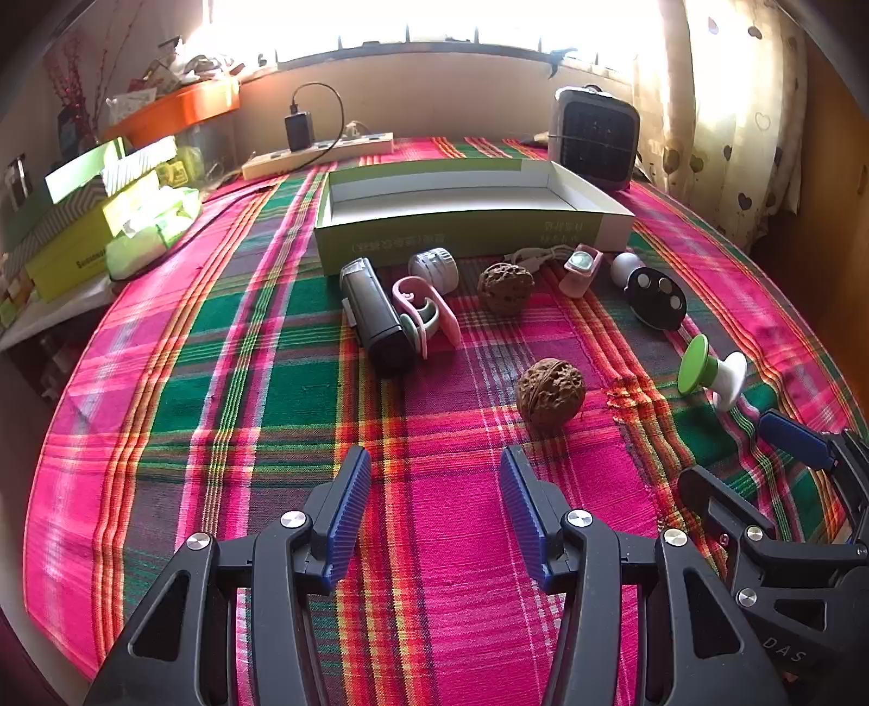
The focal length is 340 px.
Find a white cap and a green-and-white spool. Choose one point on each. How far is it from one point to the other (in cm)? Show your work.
White cap: pixel (434, 268), depth: about 17.4 cm
Green-and-white spool: pixel (712, 374), depth: about 12.5 cm
Offset across the image: about 15.0 cm
Depth offset = 17.4 - 12.5 = 4.9 cm
Total distance = sqrt(offset across the image^2 + depth offset^2) = sqrt(15.0^2 + 4.9^2) = 15.8 cm
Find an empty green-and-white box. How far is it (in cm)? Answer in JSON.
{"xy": [466, 233], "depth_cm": 20.3}
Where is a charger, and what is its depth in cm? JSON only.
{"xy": [298, 131], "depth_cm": 40.3}
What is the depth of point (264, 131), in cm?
50.4
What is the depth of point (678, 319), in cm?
16.9
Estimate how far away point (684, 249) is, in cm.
26.0
